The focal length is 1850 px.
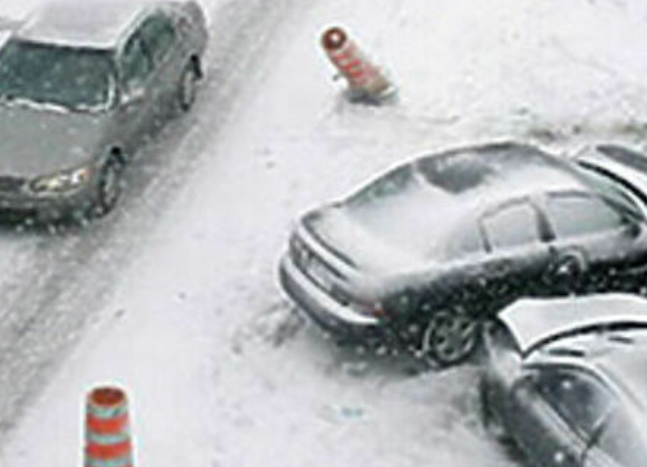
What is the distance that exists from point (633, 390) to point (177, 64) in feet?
25.3

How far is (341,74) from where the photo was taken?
19.6 m

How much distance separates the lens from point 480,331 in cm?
1500

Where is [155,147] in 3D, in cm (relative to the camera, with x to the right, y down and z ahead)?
(-170, -87, 1866)

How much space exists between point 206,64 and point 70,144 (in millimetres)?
3907

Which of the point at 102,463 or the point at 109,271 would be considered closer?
the point at 102,463

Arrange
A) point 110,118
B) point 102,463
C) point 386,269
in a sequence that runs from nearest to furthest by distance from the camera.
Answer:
point 102,463, point 386,269, point 110,118

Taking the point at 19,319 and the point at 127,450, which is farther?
the point at 19,319

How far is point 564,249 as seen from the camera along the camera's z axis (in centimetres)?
1517

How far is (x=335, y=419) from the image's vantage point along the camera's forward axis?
14.2 metres

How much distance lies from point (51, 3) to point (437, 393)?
6.51 metres

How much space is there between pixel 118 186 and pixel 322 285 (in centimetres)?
338

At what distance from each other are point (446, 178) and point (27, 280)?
149 inches

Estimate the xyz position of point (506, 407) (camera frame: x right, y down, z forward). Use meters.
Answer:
(1.36, 1.29, 13.74)

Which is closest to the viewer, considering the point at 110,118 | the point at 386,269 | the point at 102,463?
the point at 102,463

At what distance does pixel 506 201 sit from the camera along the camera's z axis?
15.1 meters

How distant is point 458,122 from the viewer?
1916cm

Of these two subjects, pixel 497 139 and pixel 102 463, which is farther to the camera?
pixel 497 139

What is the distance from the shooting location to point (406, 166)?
627 inches

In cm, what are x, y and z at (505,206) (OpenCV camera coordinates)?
(148, -22, 1510)

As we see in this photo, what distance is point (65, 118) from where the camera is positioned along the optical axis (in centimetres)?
1721

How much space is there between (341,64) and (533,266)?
4.88 m

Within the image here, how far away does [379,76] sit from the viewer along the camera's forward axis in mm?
19400
